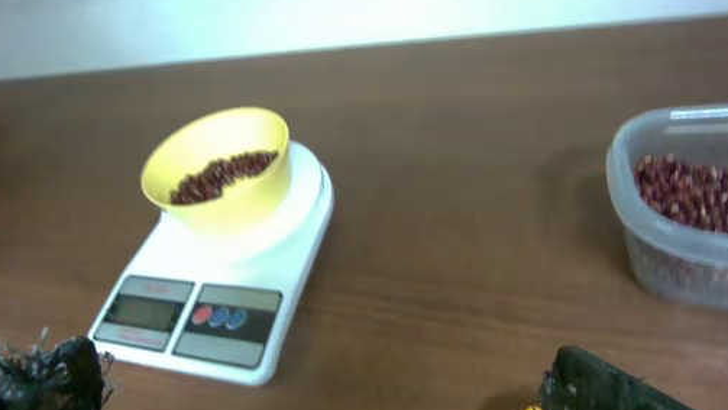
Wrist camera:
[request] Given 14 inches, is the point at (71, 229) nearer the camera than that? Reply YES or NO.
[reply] NO.
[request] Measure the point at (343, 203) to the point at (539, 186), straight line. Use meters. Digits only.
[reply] 0.161
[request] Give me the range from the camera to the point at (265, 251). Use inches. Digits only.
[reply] 13.9
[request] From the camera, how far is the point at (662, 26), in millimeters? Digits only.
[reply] 529
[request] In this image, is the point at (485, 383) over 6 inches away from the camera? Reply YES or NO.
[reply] YES.
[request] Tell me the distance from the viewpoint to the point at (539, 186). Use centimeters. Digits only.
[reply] 38.8
